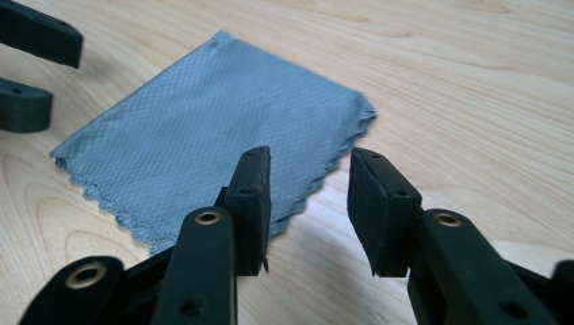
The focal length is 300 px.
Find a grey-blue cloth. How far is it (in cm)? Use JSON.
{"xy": [233, 100], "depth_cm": 17.4}
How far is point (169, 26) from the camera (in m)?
0.229
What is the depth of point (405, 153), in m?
0.149
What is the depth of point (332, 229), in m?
0.130
